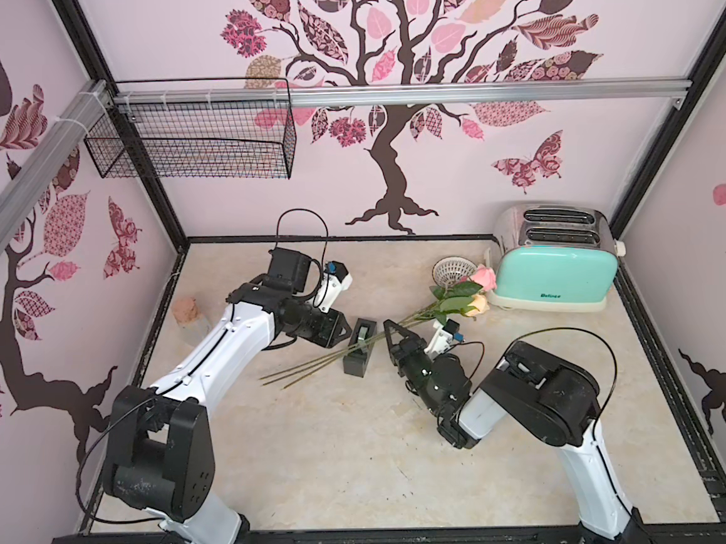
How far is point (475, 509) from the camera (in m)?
0.81
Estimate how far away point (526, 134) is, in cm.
105.4
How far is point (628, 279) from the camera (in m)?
1.21
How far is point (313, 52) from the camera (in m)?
0.90
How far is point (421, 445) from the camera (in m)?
0.88
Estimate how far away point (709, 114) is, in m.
0.94
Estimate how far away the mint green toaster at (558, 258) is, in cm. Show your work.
True size: about 24.9 cm
Edge pixels: (497, 258), (618, 258)
Size in pixels = 618 - 497 = 121 px
Focal length: about 450 px
Distance from the camera = focal length * true size / size in pixels = 450 * 24.9 / 121 = 92.6 cm
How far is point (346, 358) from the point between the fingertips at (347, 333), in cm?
9.7
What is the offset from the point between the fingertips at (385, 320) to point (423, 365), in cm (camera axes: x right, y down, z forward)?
6.8, 7.6, -7.5
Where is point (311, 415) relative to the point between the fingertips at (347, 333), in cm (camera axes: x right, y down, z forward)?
-7.7, 17.2, 5.3
